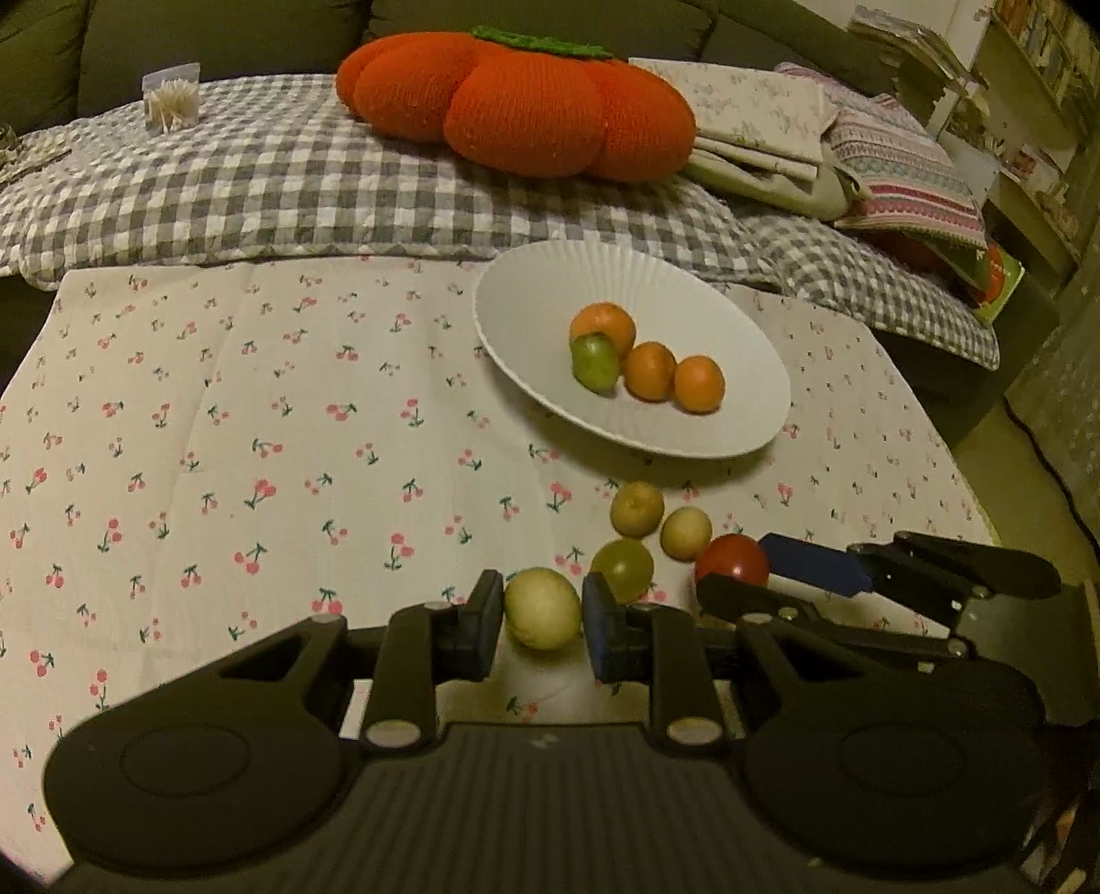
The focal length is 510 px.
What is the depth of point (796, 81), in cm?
52.9
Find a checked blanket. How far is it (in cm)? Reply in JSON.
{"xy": [276, 178], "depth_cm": 32.0}
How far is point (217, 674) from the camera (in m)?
0.067
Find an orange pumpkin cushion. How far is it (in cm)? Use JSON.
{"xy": [516, 103], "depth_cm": 31.9}
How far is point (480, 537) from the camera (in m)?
0.238
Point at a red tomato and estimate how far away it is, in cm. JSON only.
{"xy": [731, 561], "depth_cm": 20.3}
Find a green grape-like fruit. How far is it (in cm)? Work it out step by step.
Location: (622, 570)
Opposite edges: (605, 544), (646, 591)
Apparent span = sqrt((646 - 605)^2 + (591 - 544)^2) = 62 px
Physical span ≈ 2.9 cm
Distance from the camera = focal length * physical span / apparent span = 510 * 2.9 / 62 = 23.9 cm
